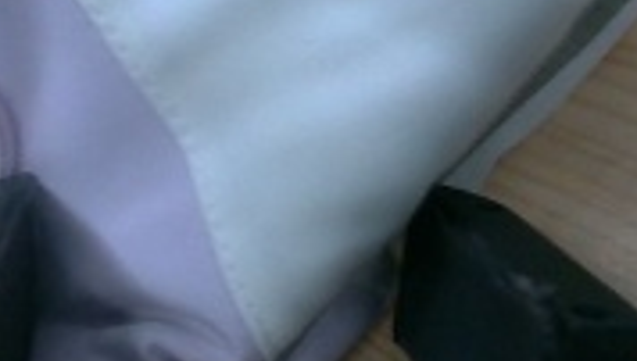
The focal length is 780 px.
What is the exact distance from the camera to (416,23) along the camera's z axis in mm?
85

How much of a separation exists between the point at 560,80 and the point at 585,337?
0.064 m

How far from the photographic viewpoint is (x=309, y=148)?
0.086 meters

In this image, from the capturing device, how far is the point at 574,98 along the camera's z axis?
133mm

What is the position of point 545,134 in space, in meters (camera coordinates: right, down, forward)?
(0.034, -0.007, 0.131)

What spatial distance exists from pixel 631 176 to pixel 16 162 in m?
0.089

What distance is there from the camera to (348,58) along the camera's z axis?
0.085 metres

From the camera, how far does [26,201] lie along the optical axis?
0.085 m

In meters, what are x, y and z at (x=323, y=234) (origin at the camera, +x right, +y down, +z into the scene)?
(0.000, 0.006, 0.087)

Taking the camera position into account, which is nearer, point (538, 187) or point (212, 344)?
point (212, 344)

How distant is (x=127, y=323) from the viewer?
0.086m

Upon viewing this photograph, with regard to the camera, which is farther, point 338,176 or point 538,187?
point 538,187

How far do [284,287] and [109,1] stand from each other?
3.7 centimetres

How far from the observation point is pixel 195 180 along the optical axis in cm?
8.6

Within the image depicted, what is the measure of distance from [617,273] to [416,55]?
5.4cm

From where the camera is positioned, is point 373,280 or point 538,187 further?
point 538,187

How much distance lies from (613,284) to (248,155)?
62 millimetres

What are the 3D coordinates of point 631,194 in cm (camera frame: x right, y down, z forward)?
(4.4, 0.2, 12.6)

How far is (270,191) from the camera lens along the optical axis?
0.086 m

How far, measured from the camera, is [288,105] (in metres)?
0.086

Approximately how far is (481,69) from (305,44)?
1.8cm
